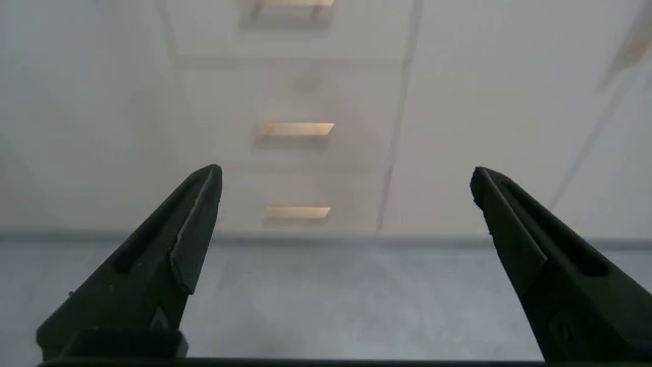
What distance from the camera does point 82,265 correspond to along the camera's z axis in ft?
3.033

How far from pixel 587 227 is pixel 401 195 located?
1.846ft

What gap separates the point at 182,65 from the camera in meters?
0.574

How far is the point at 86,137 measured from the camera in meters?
0.677

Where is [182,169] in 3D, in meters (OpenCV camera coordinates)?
(-0.313, -0.029, 0.728)

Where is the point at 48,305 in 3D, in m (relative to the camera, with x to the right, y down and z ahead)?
(-0.701, 0.311, 0.830)

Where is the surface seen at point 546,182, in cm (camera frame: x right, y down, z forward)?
(54.2, 0.0, 79.9)

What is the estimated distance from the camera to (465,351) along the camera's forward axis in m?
0.754

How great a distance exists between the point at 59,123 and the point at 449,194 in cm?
86.0

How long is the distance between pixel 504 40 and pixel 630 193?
591 millimetres

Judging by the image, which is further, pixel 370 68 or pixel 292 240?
pixel 292 240

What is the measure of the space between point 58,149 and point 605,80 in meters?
1.106

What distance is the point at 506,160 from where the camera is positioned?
74.2cm

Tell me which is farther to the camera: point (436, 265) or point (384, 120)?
point (436, 265)

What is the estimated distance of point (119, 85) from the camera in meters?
0.598

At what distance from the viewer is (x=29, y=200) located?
2.648 ft

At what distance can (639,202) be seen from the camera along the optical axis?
2.752 ft

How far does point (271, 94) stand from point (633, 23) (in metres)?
0.618

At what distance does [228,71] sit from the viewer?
1.916 ft

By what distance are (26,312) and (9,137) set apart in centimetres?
44.6
